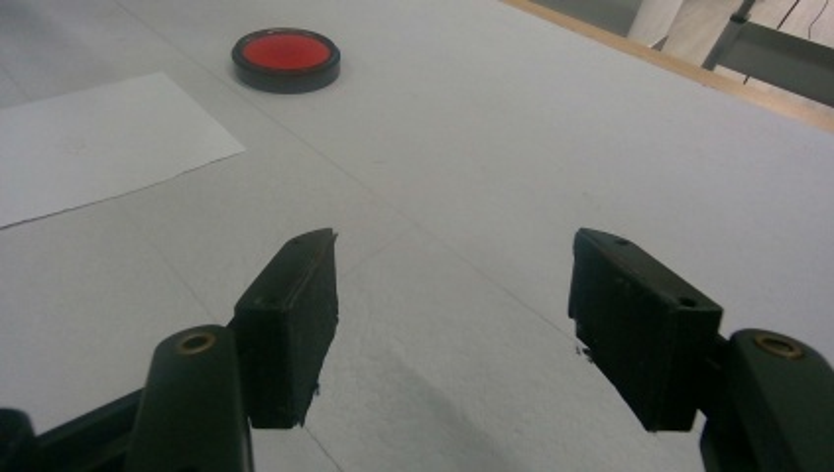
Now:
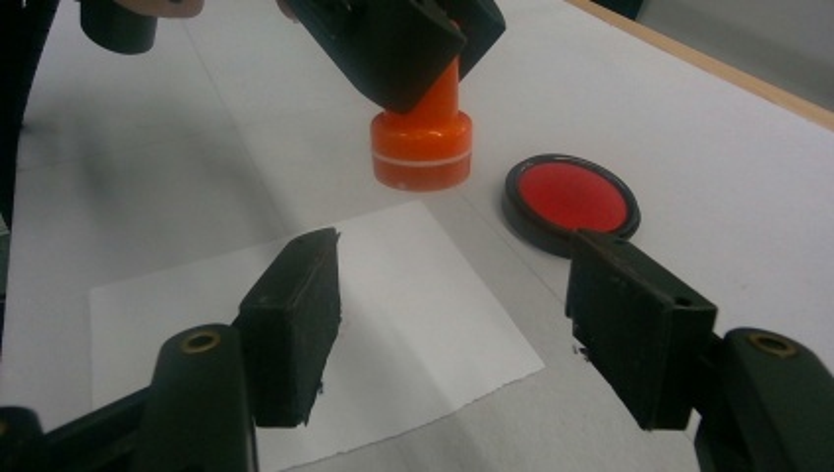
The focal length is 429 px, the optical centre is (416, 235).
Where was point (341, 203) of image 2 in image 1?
[86, 79]
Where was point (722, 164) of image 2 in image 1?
[429, 32]
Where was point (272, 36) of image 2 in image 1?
out of view
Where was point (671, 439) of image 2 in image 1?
[332, 174]
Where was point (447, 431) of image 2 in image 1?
[160, 190]
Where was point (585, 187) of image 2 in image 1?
[299, 46]
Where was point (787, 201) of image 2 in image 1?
[469, 49]
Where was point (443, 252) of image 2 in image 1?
[177, 100]
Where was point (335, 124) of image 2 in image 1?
[86, 29]
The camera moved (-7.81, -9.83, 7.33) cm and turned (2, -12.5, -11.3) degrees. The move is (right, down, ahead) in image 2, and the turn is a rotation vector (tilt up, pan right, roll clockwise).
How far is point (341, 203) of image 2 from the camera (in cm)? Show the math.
Match in image 1: (86, 79)
Lens distortion: small
Corrected for the turn = (86, 79) rotated by (-2, 12.5, 11.3) degrees = (247, 68)
Disparity in y = 68 - 203 = -135 px
Pixels from centre = 68 - 235 = -167 px
Depth = (focal length * move down - pixels from centre * move ahead) / disparity = (429 * (-9.83) - (-167) * 7.33) / (-135) = (-4217.07 - (-1224.11)) / (-135) = -2992.96 / (-135) = 22.2 cm
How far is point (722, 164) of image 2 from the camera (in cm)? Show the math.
Match in image 1: (429, 32)
Lens distortion: small
Corrected for the turn = (429, 32) rotated by (-2, 12.5, 11.3) degrees = (563, 58)
Disparity in x = 563 - 722 = -159 px
Pixels from centre = 563 - 416 = 147 px
Depth = (focal length * move right - pixels from centre * move ahead) / disparity = (429 * (-7.81) - 147 * 7.33) / (-159) = (-3350.49 - 1077.51) / (-159) = -4428 / (-159) = 27.8 cm
